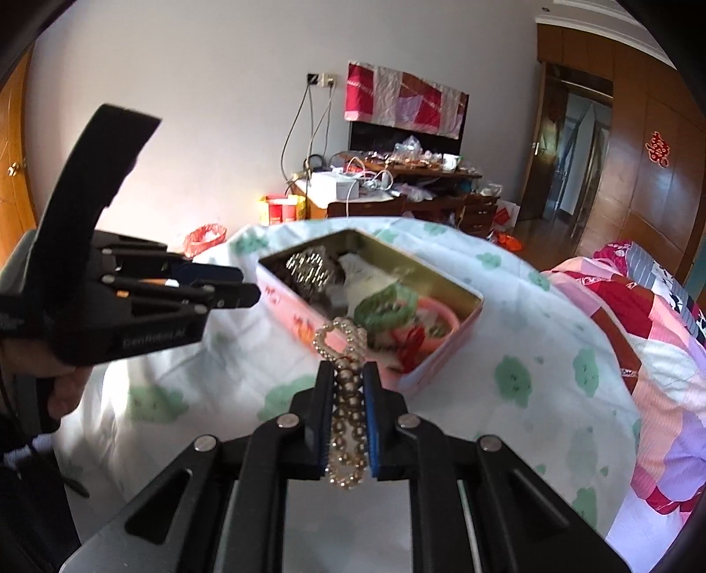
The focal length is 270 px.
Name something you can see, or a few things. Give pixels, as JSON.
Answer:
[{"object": "pearl necklace", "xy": [346, 410]}]

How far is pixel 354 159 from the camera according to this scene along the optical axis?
137.4cm

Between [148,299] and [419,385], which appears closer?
[148,299]

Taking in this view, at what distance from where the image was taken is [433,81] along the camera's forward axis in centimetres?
131.4

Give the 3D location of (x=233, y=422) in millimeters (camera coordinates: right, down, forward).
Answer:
(-83, 92, 175)

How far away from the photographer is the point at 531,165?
2.19m

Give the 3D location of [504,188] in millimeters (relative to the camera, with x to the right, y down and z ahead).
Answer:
(1661, -1164, 2277)

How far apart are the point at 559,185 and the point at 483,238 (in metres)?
2.74

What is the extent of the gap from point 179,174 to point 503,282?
4.991 ft

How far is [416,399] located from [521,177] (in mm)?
3213

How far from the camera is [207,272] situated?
6.83 inches

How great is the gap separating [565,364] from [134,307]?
383 millimetres

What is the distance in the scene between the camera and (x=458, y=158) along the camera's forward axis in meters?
1.37

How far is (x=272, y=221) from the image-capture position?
52.41 inches

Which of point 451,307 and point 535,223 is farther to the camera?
point 535,223

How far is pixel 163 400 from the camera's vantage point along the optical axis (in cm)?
16.9

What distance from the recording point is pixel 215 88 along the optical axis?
944mm

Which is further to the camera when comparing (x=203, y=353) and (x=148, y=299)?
(x=203, y=353)
